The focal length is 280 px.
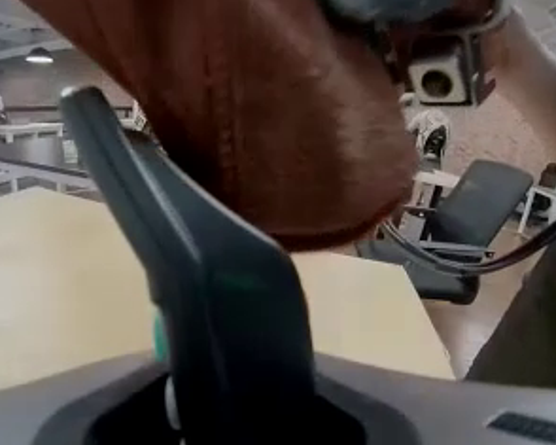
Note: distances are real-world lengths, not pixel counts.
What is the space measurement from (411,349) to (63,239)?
0.583 metres

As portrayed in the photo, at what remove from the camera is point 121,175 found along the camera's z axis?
0.060 metres

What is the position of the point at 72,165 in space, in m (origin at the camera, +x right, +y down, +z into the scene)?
(-0.806, -0.221, 0.919)

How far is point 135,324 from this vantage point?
300mm

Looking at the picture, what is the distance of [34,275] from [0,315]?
9.5 cm

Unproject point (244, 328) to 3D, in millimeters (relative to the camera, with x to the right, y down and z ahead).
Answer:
(-7, 26, 66)

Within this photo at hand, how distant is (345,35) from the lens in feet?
0.220

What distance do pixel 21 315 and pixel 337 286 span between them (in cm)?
45.3

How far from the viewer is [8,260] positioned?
0.326m

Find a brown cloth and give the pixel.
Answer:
(210, 38)

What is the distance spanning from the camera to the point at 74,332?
0.260m

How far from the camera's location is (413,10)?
0.068m

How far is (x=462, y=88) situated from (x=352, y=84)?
0.113 m

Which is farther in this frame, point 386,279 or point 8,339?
point 386,279

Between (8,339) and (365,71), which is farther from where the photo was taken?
(8,339)

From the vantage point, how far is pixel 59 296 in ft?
0.984

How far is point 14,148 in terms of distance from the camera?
3.357 ft

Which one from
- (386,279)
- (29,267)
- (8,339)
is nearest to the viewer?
(8,339)
